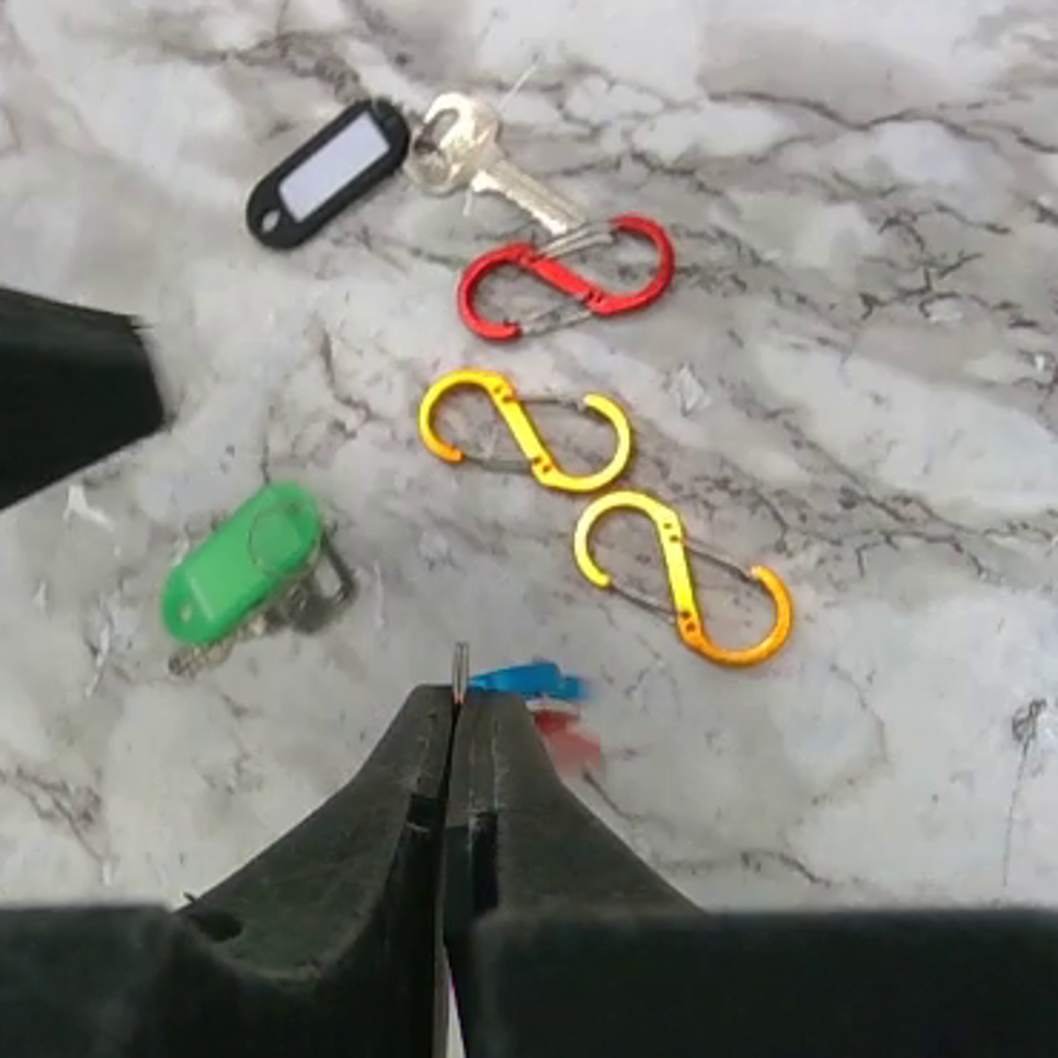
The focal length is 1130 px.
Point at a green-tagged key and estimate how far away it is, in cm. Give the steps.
Position in the image: (258, 564)
Endpoints: (194, 644), (321, 529)
Apparent span = √((321 - 194)² + (644 - 529)²) = 171 px
Real span ≈ 4.2 cm
Distance from the camera = focal length · real span / apparent span = 1130 · 4.2 / 171 = 27.8 cm
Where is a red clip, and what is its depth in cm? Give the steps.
Position in the image: (530, 258)
Endpoints: (459, 308), (674, 250)
Apparent span = √((674 - 459)² + (308 - 250)²) = 223 px
Real span ≈ 5.2 cm
Distance from the camera = focal length · real span / apparent span = 1130 · 5.2 / 223 = 26.3 cm
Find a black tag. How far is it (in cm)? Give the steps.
Position in the image: (353, 152)
Endpoints: (252, 233), (402, 115)
Apparent span = √((402 - 252)² + (233 - 115)²) = 191 px
Real span ≈ 4.8 cm
Distance from the camera = focal length · real span / apparent span = 1130 · 4.8 / 191 = 28.4 cm
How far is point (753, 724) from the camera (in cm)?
23.7
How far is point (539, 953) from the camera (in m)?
0.033
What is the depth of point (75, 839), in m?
0.279
